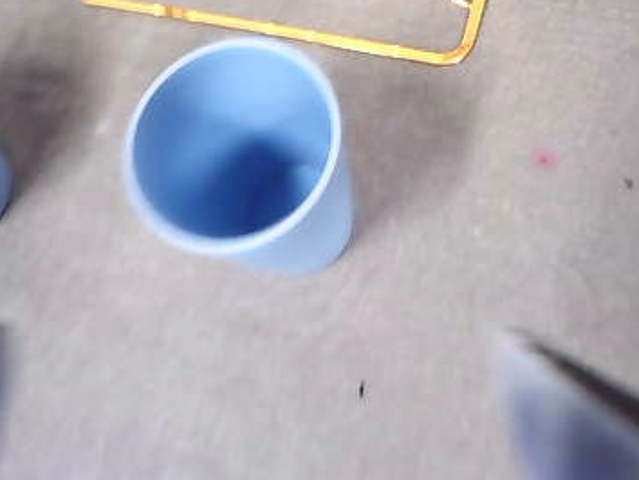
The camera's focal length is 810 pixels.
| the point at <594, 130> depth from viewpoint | 377 millimetres |
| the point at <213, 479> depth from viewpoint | 372 millimetres |
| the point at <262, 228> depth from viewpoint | 396 millimetres |
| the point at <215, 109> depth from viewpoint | 341 millimetres |
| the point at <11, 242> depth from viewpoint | 422 millimetres |
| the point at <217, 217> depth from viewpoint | 368 millimetres |
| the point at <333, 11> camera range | 419 millimetres |
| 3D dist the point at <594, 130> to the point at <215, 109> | 172 millimetres |
